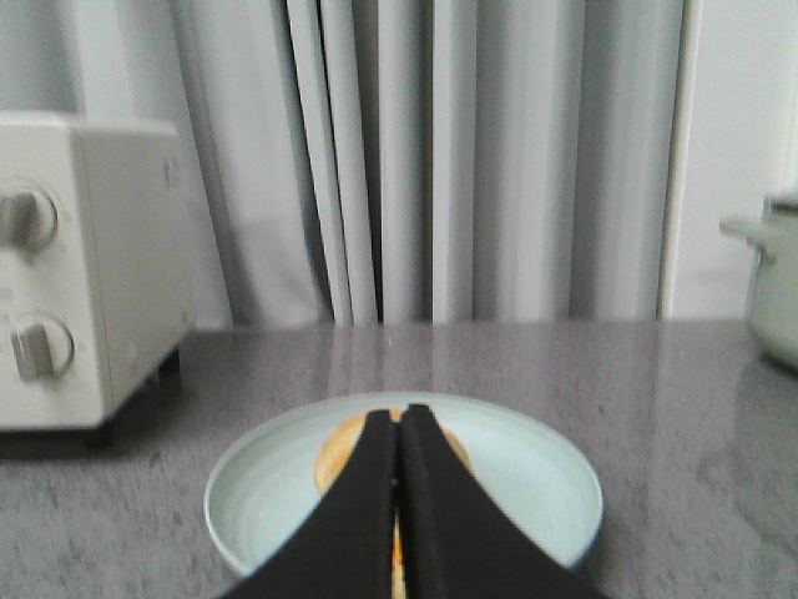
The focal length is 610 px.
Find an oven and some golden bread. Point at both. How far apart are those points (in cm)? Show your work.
Oven: at (111, 250), depth ≈ 38.3 cm
Golden bread: at (334, 456), depth ≈ 31.8 cm
Offset in the image plane ≈ 18.3 cm
Depth offset = 38.3 - 31.8 = 6.5 cm
Straight-line distance = sqrt(offset in the image plane^2 + depth offset^2) = sqrt(18.3^2 + 6.5^2) = 19.4 cm
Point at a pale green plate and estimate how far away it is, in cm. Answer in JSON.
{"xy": [524, 482], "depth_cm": 34.7}
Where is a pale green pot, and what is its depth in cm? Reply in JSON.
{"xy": [778, 286], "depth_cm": 51.4}
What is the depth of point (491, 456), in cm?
37.4
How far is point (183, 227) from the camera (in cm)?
52.7
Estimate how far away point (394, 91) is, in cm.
66.0
